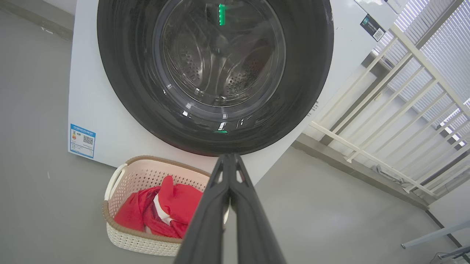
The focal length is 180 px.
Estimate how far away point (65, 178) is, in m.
0.49
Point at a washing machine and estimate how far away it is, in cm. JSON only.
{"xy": [206, 76], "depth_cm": 46.1}
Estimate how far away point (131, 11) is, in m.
0.32
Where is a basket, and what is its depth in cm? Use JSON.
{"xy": [144, 171], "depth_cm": 53.2}
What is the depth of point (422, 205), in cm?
204.4
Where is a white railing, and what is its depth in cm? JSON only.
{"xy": [415, 163], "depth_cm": 192.8}
